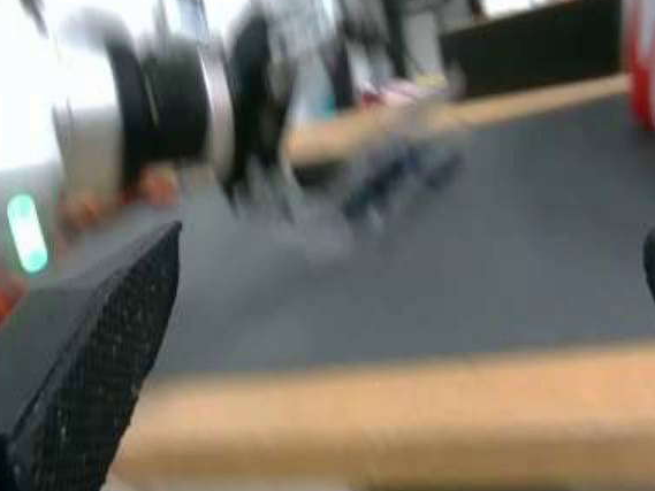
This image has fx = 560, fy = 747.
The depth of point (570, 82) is 0.67 meters.
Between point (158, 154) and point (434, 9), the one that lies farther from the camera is point (434, 9).
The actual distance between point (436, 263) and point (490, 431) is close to 0.15 meters.
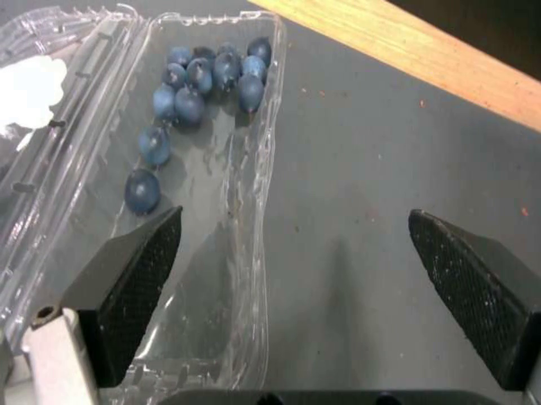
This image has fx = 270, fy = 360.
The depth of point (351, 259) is 0.16 meters.
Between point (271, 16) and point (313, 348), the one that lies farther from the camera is point (271, 16).
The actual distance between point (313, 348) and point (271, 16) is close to 0.25 meters.
